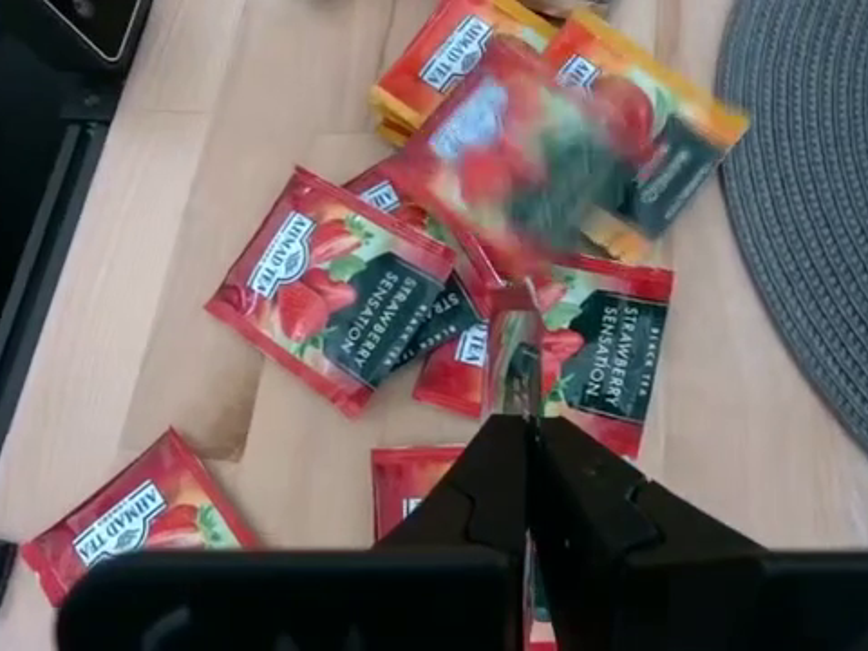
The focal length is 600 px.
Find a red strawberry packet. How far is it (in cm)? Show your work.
Pixel: (510, 160)
Edge pixels: (446, 100), (583, 221)
Size in the image = sqrt((583 - 446)**2 + (221 - 100)**2) = 183 px
True size ~ 6.4 cm
Depth = focal length * true size / size in the image = 600 * 6.4 / 183 = 21.0 cm
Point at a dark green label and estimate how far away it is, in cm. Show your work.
Pixel: (375, 326)
Edge pixels: (343, 367), (409, 264)
Size in the image = sqrt((409 - 343)**2 + (367 - 264)**2) = 122 px
True size ~ 4.2 cm
Depth = focal length * true size / size in the image = 600 * 4.2 / 122 = 20.7 cm
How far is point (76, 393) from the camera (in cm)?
21.5
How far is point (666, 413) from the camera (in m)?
0.194
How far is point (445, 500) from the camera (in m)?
0.072
